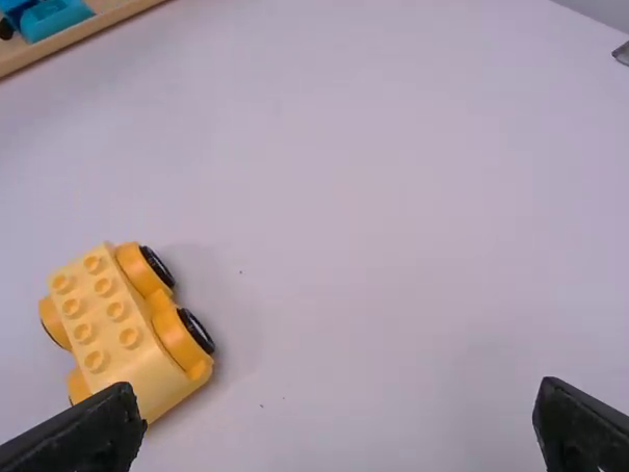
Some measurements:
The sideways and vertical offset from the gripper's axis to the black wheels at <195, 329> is 6.6cm to the left and 4.3cm down.
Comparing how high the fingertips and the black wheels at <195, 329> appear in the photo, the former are lower.
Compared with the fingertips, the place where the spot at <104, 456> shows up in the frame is lower.
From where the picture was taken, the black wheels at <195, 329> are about 19.2cm away.
